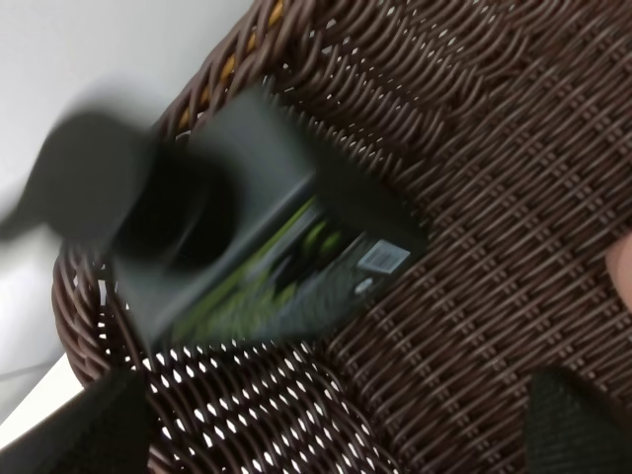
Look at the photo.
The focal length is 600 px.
In camera coordinates, the pump bottle @ (x=257, y=246) has a depth of 0.139 meters.
As the crow flies, the surface at (x=561, y=354) to the pump bottle @ (x=257, y=246) is 0.133 meters.
The distance of the surface at (x=568, y=436) from the surface at (x=406, y=41) is about 0.126 meters.
The surface at (x=167, y=379) and the surface at (x=18, y=123) are 0.102 meters apart.
The surface at (x=568, y=436) has a depth from the camera of 0.099 meters.
Seen from the camera, the surface at (x=18, y=123) lies at a depth of 0.209 meters.
Of the surface at (x=314, y=95) and the surface at (x=561, y=354), the more distant from the viewpoint is the surface at (x=561, y=354).
